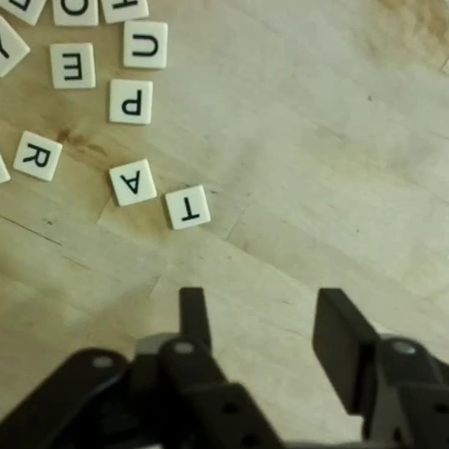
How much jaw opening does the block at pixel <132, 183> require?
1.9 centimeters.
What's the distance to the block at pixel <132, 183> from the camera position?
25.6 centimeters.
